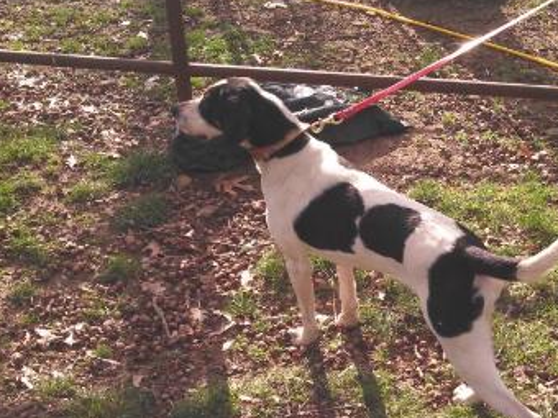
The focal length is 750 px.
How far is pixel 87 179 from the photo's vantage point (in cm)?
596

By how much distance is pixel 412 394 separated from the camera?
159 inches

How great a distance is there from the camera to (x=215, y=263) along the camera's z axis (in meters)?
5.12

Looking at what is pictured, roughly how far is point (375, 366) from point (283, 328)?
0.64 metres

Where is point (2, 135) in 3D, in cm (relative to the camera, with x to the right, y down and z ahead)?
(-233, -62, 653)

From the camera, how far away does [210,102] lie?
3888 millimetres

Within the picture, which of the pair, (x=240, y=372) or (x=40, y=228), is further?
(x=40, y=228)

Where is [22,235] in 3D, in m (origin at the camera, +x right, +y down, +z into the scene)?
(-1.79, 0.18, 5.41)

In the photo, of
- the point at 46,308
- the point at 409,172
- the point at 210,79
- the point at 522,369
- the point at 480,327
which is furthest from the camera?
the point at 210,79

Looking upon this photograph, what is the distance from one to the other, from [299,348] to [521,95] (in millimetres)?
2337

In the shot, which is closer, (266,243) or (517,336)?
(517,336)

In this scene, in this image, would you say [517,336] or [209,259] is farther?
[209,259]

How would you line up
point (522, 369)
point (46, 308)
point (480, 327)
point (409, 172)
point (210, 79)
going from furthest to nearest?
point (210, 79), point (409, 172), point (46, 308), point (522, 369), point (480, 327)

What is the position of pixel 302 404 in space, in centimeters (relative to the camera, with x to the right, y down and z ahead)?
(13, 106, 408)

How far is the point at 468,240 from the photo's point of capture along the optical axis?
131 inches

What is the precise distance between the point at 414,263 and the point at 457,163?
8.95 feet

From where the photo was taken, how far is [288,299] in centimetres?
478

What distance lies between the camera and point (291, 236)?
393 cm

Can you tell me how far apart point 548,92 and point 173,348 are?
3045 millimetres

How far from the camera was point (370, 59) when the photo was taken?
7.34 metres

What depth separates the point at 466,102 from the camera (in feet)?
21.9

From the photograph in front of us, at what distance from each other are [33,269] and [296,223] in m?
2.17

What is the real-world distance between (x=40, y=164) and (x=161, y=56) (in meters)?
1.98
